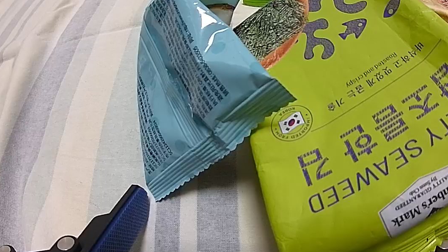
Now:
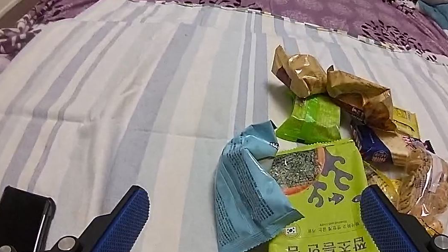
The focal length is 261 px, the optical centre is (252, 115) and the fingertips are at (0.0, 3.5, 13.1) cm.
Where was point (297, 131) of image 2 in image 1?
out of view
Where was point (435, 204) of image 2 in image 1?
out of view
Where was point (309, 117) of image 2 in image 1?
out of view
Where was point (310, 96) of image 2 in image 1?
out of view
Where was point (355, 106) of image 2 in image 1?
out of view
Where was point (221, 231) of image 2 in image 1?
[145, 146]
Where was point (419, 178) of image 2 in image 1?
out of view
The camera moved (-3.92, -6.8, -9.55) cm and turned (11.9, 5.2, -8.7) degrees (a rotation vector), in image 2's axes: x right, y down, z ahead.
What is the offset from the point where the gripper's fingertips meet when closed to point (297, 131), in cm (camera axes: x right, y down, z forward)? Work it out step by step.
In image 1: out of view, so can't triangulate
Depth ≈ 28.2 cm
Right of the camera = (x − centre x) × depth / focal length = (297 − 252) × 28.2 / 261 = 4.9 cm
Down from the camera = (y − centre y) × depth / focal length = (131 − 115) × 28.2 / 261 = 1.7 cm
Offset = (right, down, depth) − fingertips = (4.9, 1.7, 28.2) − (0.0, 3.5, 13.1) = (4.9, -1.8, 15.1) cm
Would closing now pinch that exact spot? no
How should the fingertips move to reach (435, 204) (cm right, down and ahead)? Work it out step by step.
In image 1: out of view, so can't triangulate
Depth ≈ 20.4 cm
Right of the camera ≈ 18.5 cm
Down from the camera ≈ 9.0 cm
Offset = (right, down, depth) − fingertips = (18.5, 9.0, 20.4) − (0.0, 3.5, 13.1) = (18.5, 5.5, 7.3) cm
Would closing now pinch that exact spot? no
